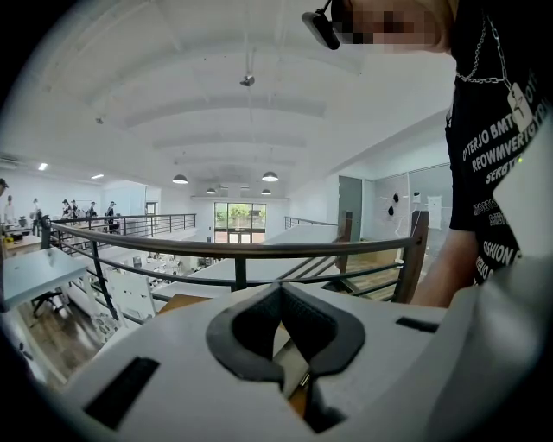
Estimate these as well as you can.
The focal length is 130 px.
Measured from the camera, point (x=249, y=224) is 698.4 centimetres away.
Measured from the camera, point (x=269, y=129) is 347.1 centimetres away.
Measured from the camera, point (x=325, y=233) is 249.1 centimetres away.
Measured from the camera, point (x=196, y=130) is 320.9 centimetres away.
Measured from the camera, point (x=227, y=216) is 683.4 centimetres away.
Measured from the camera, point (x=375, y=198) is 363.6 centimetres away.
